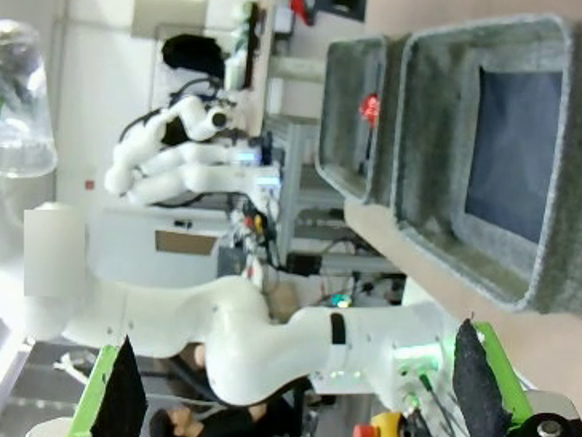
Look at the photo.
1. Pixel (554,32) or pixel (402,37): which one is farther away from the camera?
pixel (402,37)
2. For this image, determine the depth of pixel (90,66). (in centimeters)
530.7
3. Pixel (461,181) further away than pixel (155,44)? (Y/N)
N
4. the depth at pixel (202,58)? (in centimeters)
506.7
